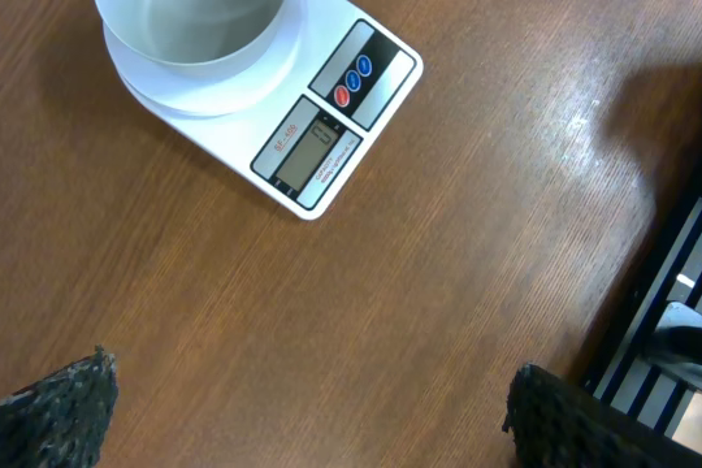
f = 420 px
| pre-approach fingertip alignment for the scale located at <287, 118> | Left 0.02 m, up 0.01 m. |
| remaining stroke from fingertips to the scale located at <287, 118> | 0.24 m. |
